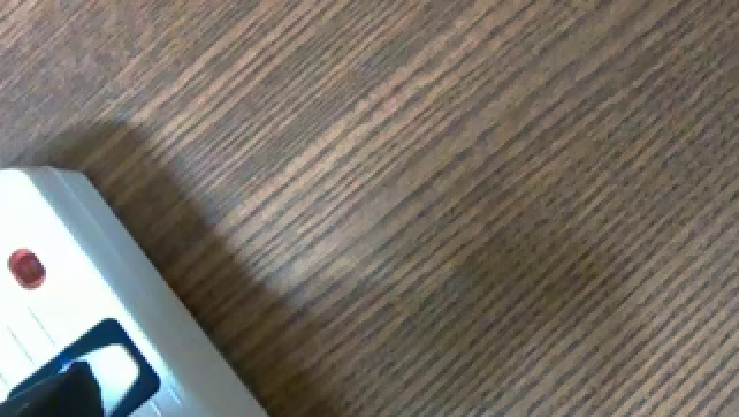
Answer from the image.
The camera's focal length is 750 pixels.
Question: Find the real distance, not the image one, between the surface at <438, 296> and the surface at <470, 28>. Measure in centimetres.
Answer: 5.0

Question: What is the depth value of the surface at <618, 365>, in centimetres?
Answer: 12.9

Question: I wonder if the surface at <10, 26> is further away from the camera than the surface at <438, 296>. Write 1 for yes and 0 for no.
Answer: 1

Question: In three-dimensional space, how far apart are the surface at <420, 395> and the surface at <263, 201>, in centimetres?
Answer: 4.6

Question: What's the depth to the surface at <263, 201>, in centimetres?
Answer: 14.7

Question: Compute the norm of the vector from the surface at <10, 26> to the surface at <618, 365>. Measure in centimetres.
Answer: 13.8

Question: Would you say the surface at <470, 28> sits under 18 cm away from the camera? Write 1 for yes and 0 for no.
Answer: 1

